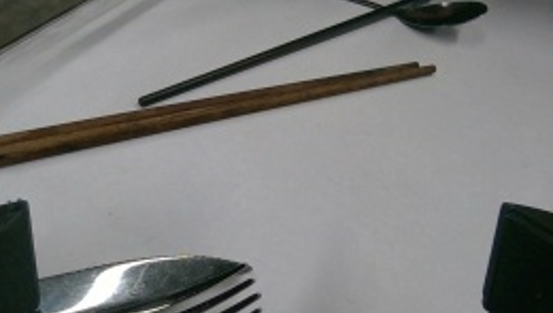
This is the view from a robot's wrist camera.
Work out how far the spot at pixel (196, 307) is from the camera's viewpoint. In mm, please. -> It's about 142 millimeters away.
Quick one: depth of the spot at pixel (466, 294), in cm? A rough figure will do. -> Roughly 17 centimeters from the viewpoint.
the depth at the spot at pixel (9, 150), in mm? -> 164 millimeters from the camera.
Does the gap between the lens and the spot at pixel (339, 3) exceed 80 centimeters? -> Nope.
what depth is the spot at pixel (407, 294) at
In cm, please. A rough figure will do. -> Its depth is about 17 centimeters.
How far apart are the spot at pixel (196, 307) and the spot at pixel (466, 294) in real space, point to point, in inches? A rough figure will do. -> 4 inches
